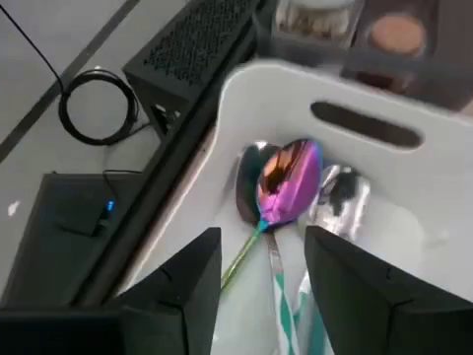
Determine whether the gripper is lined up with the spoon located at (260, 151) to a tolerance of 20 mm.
Yes.

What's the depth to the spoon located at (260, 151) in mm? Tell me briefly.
In camera coordinates, the spoon located at (260, 151) has a depth of 205 mm.

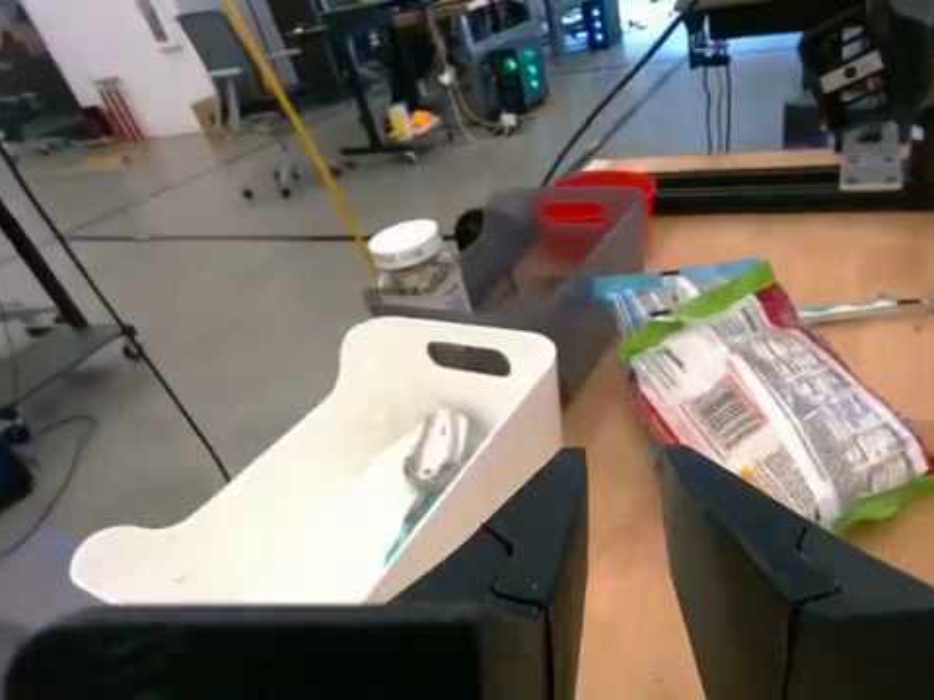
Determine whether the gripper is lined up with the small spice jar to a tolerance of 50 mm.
No.

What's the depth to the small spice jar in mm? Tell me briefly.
In camera coordinates, the small spice jar has a depth of 385 mm.

